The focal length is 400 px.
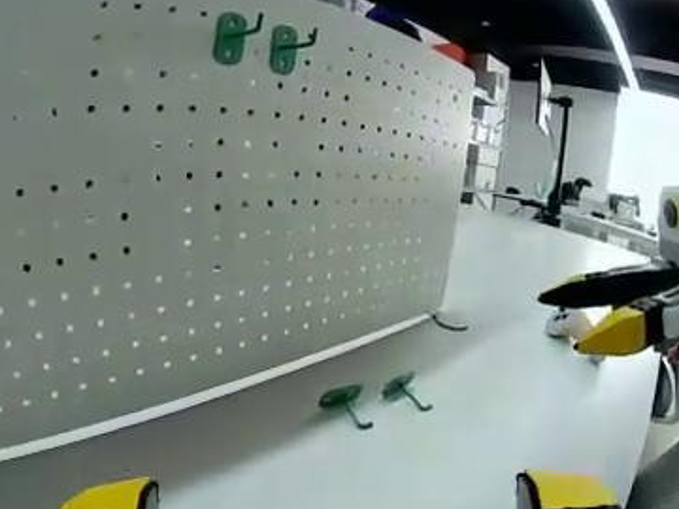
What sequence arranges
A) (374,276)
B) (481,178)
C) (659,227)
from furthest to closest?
1. (481,178)
2. (374,276)
3. (659,227)

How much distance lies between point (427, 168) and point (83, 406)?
1.483ft

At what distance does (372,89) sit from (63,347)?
368 mm

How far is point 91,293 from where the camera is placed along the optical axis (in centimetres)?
25.1

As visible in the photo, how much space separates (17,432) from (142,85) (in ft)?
0.933

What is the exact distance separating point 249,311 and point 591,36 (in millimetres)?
5052

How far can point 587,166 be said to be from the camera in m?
4.494

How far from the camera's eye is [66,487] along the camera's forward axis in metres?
0.208

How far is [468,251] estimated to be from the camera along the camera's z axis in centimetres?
104.4

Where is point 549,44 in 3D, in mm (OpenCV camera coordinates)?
(2578, -2679, 3957)

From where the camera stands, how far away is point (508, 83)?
4.553 m

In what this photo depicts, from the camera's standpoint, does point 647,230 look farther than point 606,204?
No

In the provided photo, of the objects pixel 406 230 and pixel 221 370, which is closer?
pixel 221 370

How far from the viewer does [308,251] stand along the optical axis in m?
0.389

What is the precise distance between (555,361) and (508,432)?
20.0cm

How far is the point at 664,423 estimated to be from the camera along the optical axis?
74.0cm

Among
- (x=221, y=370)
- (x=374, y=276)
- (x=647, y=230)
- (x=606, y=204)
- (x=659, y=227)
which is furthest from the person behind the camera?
(x=606, y=204)

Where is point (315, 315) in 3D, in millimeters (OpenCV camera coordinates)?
(-25, 65, 419)

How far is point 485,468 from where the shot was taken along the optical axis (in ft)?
0.938

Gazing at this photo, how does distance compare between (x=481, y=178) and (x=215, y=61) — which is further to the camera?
(x=481, y=178)

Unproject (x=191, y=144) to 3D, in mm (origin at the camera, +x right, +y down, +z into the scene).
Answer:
(-111, -86, 281)

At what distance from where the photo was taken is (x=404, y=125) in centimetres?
43.6

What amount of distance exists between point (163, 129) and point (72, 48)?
0.095 metres
